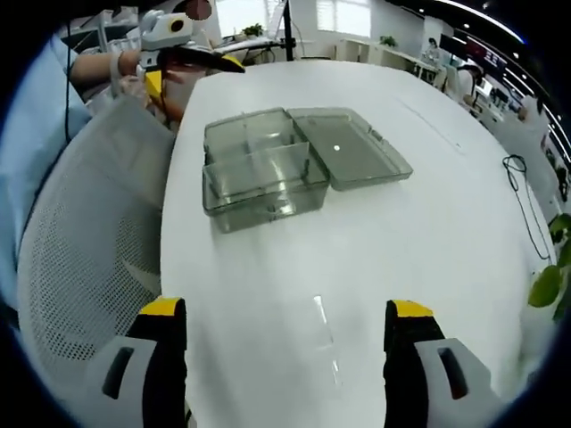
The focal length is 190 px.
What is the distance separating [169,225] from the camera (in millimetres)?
196

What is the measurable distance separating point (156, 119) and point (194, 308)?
13.51 inches

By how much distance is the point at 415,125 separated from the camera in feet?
1.012

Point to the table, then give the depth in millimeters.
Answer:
[428, 224], 182 millimeters

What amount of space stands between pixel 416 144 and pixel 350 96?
205 mm

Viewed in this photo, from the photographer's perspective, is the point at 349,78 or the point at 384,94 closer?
the point at 384,94

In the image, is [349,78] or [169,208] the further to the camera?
[349,78]

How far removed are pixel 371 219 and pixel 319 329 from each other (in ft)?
0.406

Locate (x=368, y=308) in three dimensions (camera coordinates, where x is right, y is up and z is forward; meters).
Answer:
(0.073, -0.080, 0.142)

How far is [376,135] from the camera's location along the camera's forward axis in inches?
8.90

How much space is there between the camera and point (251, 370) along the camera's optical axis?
11.8 cm

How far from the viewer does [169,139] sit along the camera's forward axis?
0.973 feet

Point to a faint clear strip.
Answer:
[320, 310]

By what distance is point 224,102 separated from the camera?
0.374 m

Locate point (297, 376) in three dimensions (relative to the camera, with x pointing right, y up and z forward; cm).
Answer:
(0.9, -13.1, 11.4)

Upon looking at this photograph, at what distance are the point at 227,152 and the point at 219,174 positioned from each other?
93 mm

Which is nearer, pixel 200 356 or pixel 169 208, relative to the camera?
pixel 200 356

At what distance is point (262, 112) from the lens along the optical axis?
9.32 inches

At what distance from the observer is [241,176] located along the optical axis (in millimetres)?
194
